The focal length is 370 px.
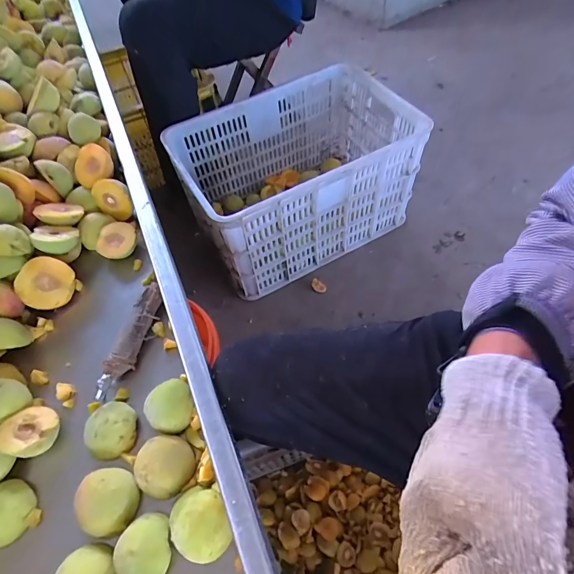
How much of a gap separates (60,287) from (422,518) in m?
0.48

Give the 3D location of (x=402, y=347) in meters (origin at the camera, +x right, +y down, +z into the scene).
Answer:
(0.117, 0.061, 0.375)

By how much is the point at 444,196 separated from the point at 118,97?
4.005 ft

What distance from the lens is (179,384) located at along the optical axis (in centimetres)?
39.1

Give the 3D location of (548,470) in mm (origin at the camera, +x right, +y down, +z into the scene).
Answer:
(110, 77, 156)

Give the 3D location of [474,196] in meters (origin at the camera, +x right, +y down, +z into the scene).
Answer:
(0.571, -0.276, 1.134)

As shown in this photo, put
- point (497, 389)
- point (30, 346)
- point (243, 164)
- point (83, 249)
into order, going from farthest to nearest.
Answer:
point (243, 164), point (83, 249), point (30, 346), point (497, 389)

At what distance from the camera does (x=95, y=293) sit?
496 millimetres

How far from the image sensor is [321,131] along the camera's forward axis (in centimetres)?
117.3

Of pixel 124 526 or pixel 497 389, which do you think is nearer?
pixel 497 389

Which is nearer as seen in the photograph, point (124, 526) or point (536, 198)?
point (124, 526)

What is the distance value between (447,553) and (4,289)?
0.52 m

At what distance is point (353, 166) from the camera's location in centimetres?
76.4

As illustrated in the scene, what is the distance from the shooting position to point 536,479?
15.4 cm

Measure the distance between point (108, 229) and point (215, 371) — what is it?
0.28 m

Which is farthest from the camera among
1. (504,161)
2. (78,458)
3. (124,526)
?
(504,161)

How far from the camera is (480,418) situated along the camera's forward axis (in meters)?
0.18

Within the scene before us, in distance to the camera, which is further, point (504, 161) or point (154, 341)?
point (504, 161)

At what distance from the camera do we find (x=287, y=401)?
1.128 ft

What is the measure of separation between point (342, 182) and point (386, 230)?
332 mm

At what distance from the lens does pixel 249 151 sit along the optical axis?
41.83 inches

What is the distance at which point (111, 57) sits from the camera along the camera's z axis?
1270 millimetres

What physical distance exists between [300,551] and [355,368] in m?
0.47
